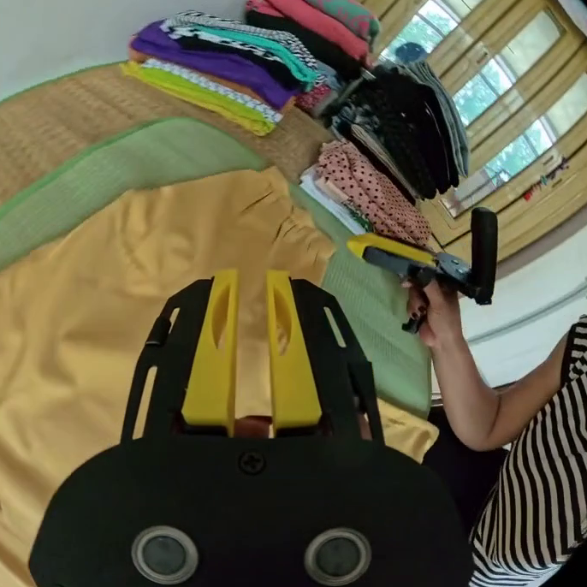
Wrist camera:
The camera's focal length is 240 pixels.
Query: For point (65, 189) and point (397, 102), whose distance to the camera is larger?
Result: Point (397, 102) is further.
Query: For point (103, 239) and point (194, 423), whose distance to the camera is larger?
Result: Point (103, 239) is further.
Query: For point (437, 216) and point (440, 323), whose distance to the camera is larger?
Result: Point (437, 216) is further.
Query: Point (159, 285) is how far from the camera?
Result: Its depth is about 22.7 cm.
